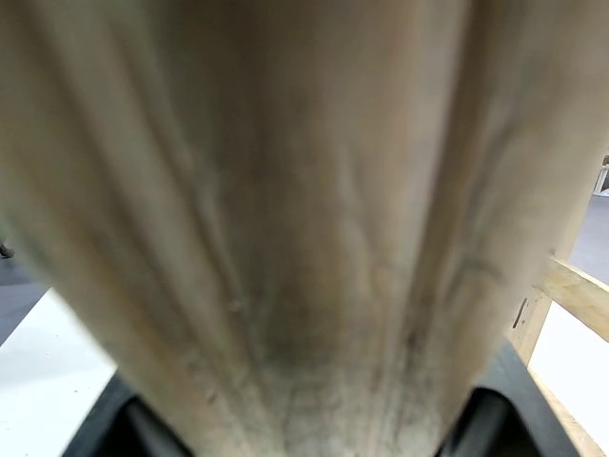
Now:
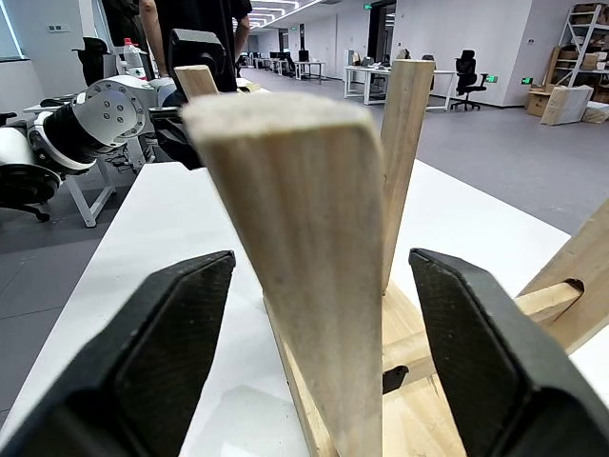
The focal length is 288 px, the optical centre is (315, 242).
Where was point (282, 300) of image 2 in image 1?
moved
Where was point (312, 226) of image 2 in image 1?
moved
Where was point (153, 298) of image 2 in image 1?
on the gripper
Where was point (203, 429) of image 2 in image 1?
out of view
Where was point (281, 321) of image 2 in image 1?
moved
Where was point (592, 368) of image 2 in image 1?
out of view
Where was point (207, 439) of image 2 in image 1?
out of view
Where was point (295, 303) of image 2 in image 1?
moved
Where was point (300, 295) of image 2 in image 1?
moved
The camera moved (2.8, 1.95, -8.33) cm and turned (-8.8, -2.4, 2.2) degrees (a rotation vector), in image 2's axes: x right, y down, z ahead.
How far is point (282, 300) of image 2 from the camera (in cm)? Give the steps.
Match in image 1: it moved, so can't triangulate
Depth ≈ 8.2 cm
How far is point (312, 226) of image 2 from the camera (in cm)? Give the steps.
Match in image 1: it moved, so can't triangulate
Depth ≈ 7.2 cm
